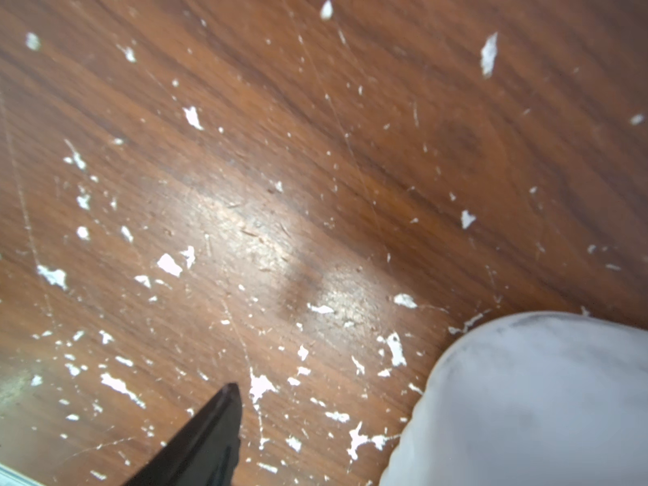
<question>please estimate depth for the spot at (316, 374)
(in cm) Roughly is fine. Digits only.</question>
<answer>13</answer>
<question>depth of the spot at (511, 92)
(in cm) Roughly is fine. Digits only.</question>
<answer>8</answer>
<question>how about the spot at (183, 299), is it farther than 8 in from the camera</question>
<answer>No.</answer>
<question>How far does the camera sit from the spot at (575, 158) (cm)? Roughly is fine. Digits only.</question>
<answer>8</answer>
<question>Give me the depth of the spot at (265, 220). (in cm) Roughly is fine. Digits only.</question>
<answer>10</answer>
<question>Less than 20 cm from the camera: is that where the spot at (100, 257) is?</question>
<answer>Yes.</answer>
